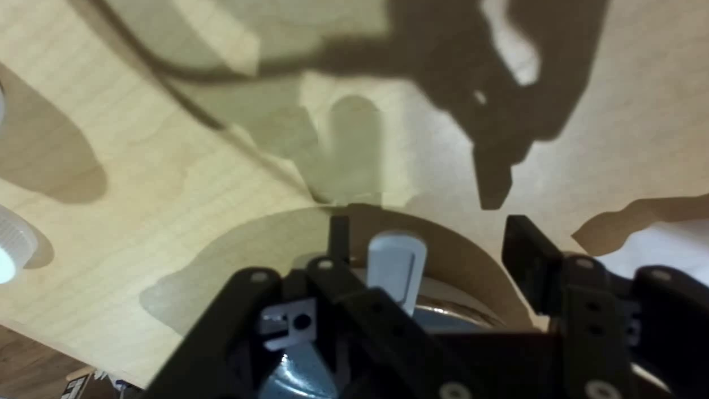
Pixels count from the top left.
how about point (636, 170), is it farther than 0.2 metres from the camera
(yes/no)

no

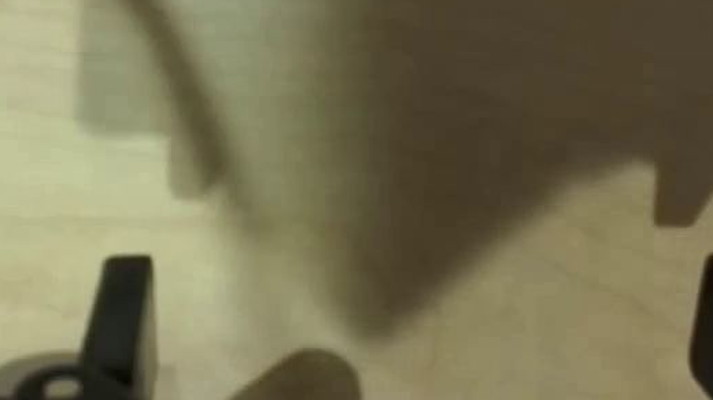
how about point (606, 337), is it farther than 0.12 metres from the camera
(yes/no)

yes

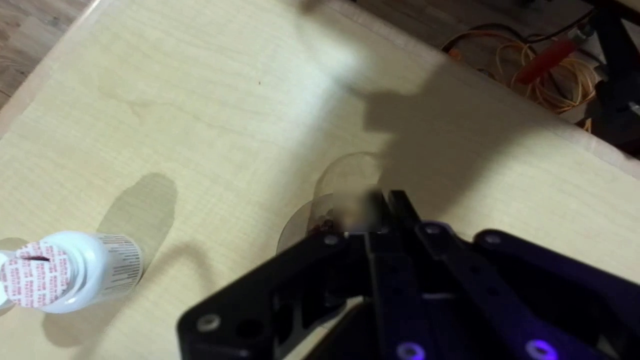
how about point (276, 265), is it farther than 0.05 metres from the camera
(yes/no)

yes

